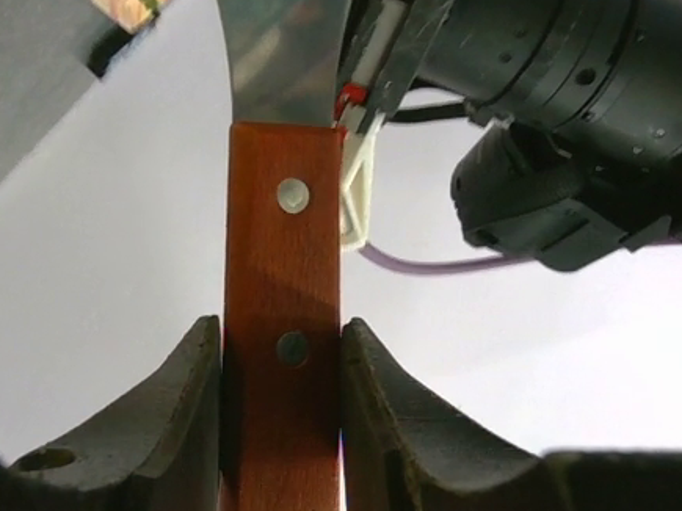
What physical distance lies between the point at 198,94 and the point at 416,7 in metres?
0.572

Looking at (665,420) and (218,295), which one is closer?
(218,295)

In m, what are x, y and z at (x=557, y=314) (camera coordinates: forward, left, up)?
(0.849, -0.262, -0.072)

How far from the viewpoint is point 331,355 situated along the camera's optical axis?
13.1cm

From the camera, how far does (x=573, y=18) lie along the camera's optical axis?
0.212m

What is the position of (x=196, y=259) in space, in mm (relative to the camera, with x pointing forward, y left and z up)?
(771, 167, -5)

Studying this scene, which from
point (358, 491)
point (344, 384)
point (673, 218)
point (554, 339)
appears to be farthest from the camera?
point (554, 339)

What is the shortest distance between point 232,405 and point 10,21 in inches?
11.68

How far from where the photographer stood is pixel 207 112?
0.740 metres

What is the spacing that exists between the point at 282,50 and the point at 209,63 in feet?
2.079

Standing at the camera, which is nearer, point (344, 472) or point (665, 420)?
point (344, 472)

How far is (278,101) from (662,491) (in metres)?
0.117

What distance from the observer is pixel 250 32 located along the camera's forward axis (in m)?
0.132

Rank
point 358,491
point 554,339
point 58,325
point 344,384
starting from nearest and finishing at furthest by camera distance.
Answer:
1. point 358,491
2. point 344,384
3. point 58,325
4. point 554,339

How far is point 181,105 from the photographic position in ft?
2.404

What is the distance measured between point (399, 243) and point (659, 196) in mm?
551

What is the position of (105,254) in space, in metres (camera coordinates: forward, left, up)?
(0.749, 0.267, 0.001)

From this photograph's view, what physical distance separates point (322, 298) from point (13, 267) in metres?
0.702

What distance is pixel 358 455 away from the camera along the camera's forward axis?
3.92 inches

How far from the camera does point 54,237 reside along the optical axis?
0.734 meters

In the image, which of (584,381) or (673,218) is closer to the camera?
(673,218)

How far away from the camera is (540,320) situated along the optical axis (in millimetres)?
847

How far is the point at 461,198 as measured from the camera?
30.8 cm
